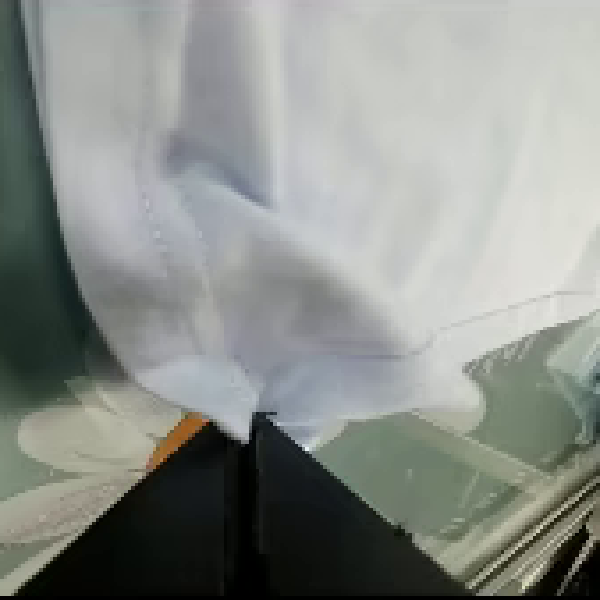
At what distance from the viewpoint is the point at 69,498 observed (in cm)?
17.0

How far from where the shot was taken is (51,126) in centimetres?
12.5

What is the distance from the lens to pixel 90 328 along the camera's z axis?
15.2 centimetres

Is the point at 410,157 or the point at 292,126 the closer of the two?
the point at 292,126

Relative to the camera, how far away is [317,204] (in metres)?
0.186

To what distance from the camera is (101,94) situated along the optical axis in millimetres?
129

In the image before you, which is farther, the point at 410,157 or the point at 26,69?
the point at 410,157

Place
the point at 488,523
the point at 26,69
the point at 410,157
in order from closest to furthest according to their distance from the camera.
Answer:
the point at 26,69 → the point at 410,157 → the point at 488,523

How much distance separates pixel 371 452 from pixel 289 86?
15.9 cm

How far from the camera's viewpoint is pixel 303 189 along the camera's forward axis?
18.0 centimetres

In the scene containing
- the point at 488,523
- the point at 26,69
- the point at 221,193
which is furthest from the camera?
the point at 488,523

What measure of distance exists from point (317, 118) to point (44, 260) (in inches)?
2.61

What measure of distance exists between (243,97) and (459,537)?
12.59 inches

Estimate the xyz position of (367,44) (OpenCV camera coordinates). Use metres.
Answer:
(0.014, -0.052, 0.175)

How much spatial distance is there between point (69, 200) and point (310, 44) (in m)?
0.058

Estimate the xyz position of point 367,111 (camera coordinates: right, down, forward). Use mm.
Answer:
(15, -41, 188)

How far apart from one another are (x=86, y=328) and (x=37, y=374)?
1.2 centimetres

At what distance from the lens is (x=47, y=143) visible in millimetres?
126

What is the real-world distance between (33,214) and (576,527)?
519 mm

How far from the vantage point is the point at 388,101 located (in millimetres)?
193

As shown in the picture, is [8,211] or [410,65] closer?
[8,211]

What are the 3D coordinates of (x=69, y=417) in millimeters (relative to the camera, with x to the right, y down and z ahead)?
(-44, 22, 159)

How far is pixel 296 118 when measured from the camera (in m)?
0.169
